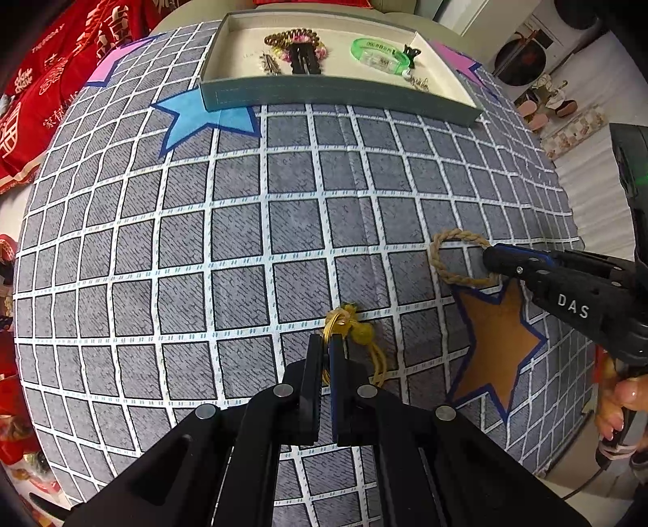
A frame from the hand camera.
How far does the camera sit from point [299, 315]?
Approx. 0.157 m

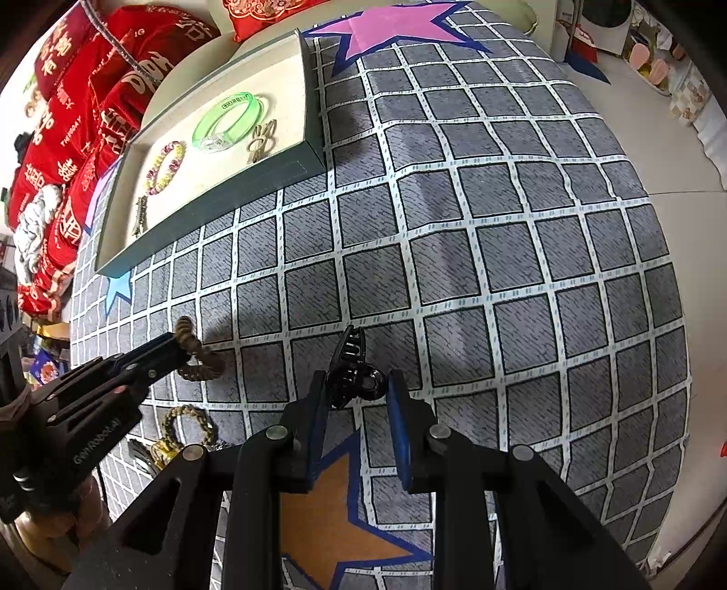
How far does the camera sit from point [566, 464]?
Approx. 0.108 m

